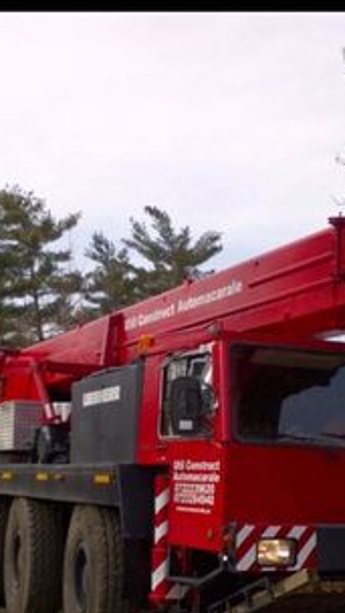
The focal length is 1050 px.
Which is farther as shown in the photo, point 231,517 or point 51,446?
point 51,446

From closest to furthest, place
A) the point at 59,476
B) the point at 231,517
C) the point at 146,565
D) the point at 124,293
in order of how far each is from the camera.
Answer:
the point at 231,517
the point at 146,565
the point at 59,476
the point at 124,293

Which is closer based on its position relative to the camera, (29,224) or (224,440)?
(224,440)

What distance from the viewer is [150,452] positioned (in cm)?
783

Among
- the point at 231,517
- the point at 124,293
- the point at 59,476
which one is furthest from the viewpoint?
the point at 124,293

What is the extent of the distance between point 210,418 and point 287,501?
743 millimetres

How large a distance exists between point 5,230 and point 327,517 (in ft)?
108

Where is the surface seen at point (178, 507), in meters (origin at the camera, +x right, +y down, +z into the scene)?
(0.04, 1.41, 7.36)

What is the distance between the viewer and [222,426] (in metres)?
6.80

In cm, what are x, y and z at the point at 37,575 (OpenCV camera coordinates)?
(-127, 252, 982)

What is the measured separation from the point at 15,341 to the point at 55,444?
90.2 ft

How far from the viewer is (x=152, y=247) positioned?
3966cm

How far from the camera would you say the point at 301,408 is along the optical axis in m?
7.12

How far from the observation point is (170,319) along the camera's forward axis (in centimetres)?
967

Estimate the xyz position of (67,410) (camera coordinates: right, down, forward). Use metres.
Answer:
(-1.11, 1.10, 11.19)

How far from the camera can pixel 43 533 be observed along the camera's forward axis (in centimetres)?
1001

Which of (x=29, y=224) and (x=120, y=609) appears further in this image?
(x=29, y=224)

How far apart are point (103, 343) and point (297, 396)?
13.1 ft

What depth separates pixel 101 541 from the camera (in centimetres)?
808

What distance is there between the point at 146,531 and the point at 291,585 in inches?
64.2

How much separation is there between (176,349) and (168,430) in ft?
1.92

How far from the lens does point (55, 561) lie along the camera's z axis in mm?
9962

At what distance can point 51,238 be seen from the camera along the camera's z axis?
40.2 m
